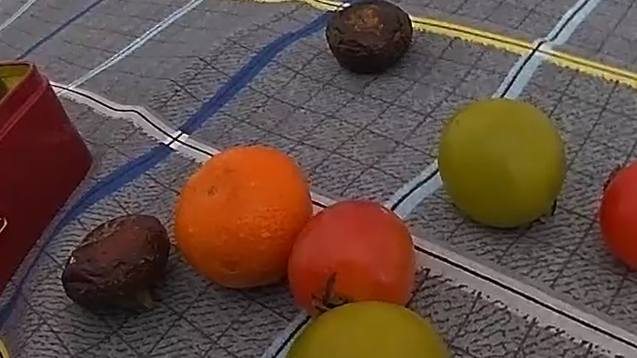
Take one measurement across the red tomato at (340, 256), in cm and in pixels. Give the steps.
True size ≈ 3.1 cm
Endpoints: (287, 262), (413, 248)
Size in the image = √((413 − 287)² + (262 − 248)²) = 127 px
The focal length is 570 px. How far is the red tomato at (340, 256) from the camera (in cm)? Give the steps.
Distance from the camera = focal length × true size / size in the image = 570 × 3.1 / 127 = 13.9 cm
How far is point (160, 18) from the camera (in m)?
0.307
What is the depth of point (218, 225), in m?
0.147
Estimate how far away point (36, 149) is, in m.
0.191
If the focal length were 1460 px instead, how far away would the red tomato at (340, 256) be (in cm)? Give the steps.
Distance from the camera = focal length × true size / size in the image = 1460 × 3.1 / 127 = 35.6 cm
